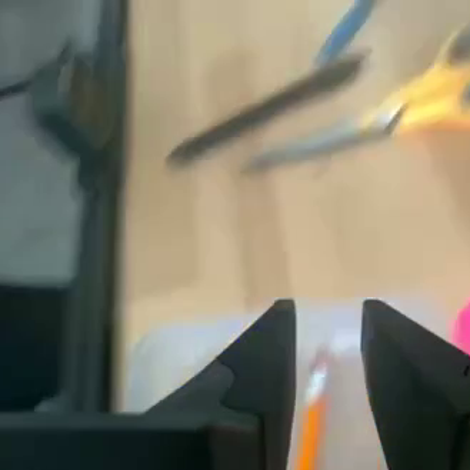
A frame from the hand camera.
Query: From the wrist cam's point of view, where is the pencil @ [307, 427] relative to the gripper's aim, horizontally and vertically, in millimeters? A rough figure will do. Reply in plain English.
Result: Pointing the fingers straight at the pencil @ [307, 427] calls for a shift of 0 mm to the left and 86 mm down.
Query: 51 mm forward along the gripper axis — would that still leave it short of the pencil @ [307, 427]? (yes/no)
Result: yes
